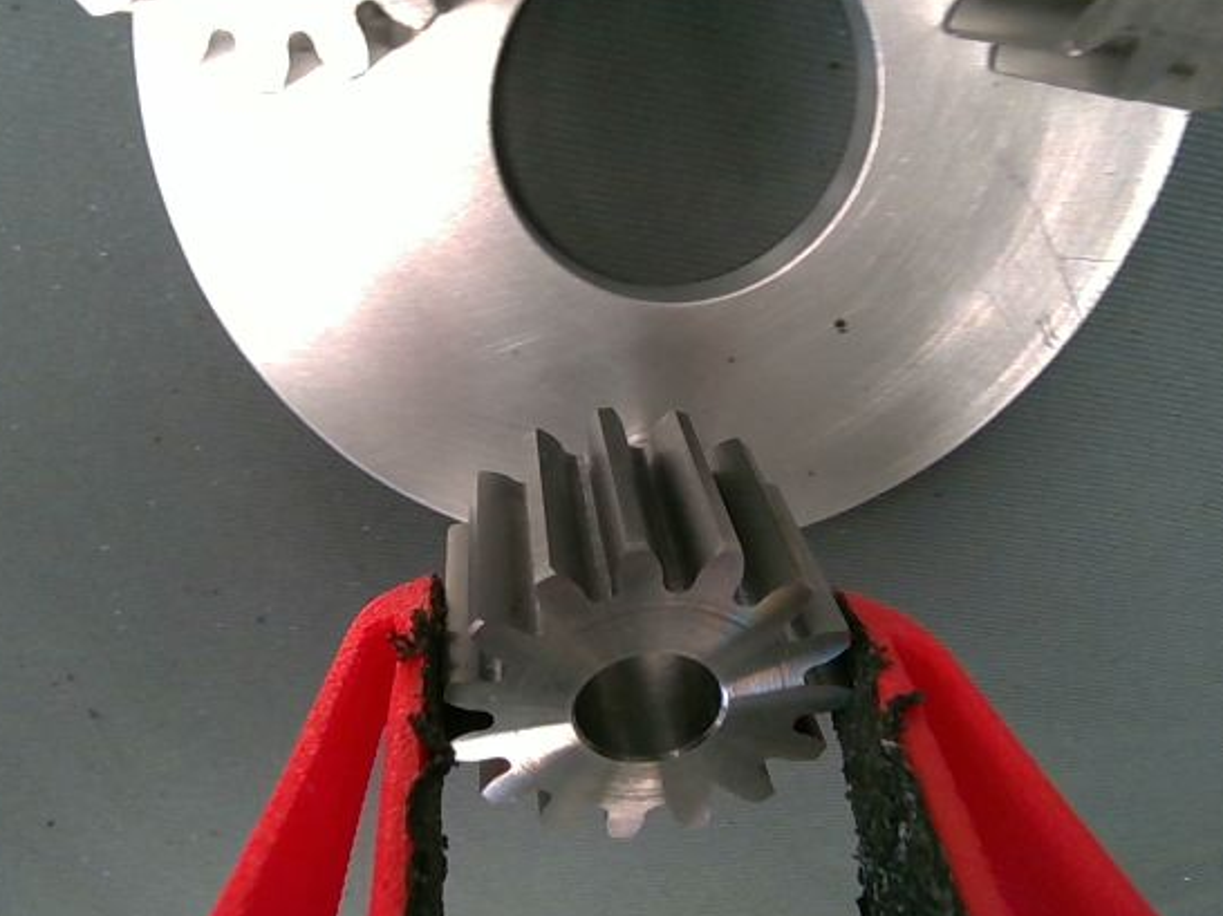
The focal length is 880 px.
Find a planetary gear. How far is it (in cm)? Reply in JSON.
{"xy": [641, 646], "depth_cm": 8.3}
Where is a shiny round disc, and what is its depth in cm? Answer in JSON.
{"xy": [386, 290], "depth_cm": 11.9}
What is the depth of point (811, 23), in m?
0.11
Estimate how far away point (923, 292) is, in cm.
12.4
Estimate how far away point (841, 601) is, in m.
0.09
